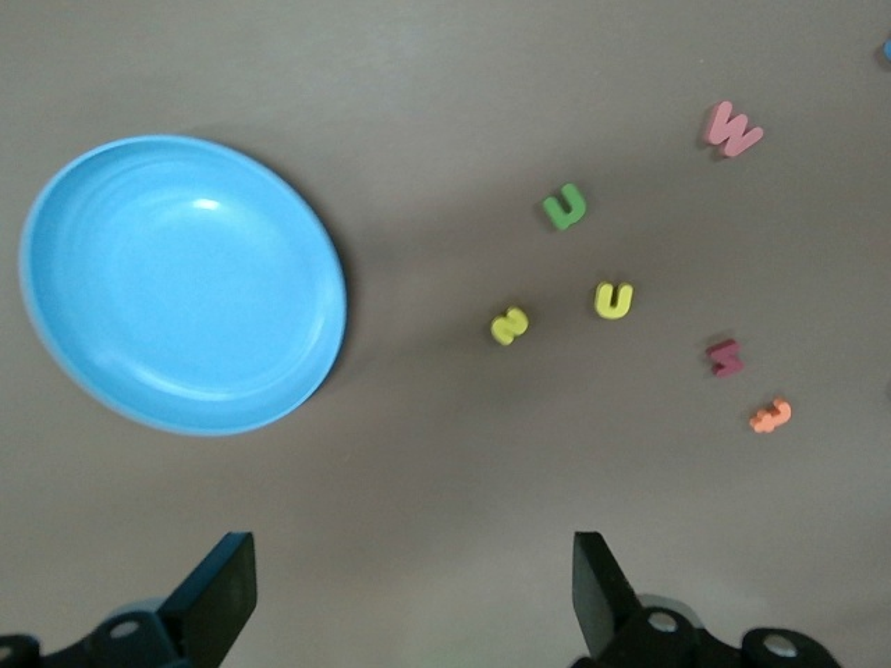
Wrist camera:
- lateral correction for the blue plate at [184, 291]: 17 centimeters left
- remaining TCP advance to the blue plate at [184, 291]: 20 centimeters
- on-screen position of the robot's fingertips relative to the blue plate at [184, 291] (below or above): below
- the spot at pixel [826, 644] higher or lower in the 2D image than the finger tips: lower
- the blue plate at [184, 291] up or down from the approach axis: up
